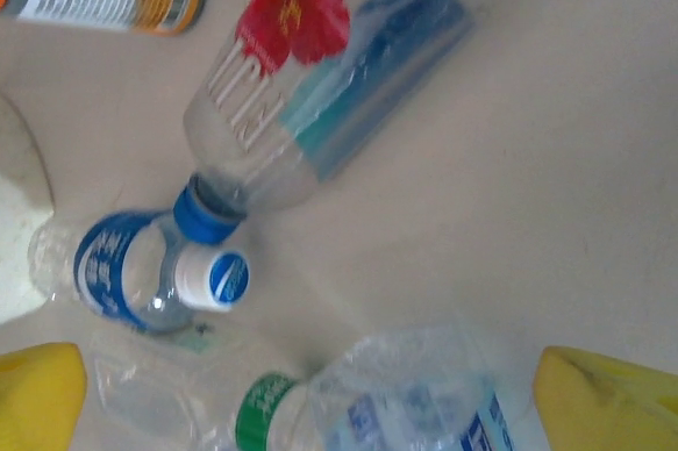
- Which has fewer pixel columns between it and the image's right edge: the red-labelled bottle at (329, 78) or the blue-labelled bottle at (114, 267)?
[1] the red-labelled bottle [2] the blue-labelled bottle
- [1]
- A guess about which side of the red-labelled bottle at (329, 78) the blue-labelled bottle at (114, 267) is on turned out correct. Which side was guessed, right or left?
[1] right [2] left
- [2]
- If you pan a magnifier downward starting at the photo's top edge, which of the green-collared bottle at (268, 419) or the blue-labelled bottle at (114, 267) does it pass over first?
[1] the green-collared bottle [2] the blue-labelled bottle
- [2]
- Scanning this photo from top to bottom, which do you reach first, the red-labelled bottle at (329, 78) or the green-collared bottle at (268, 419)?
[1] the green-collared bottle [2] the red-labelled bottle
- [2]
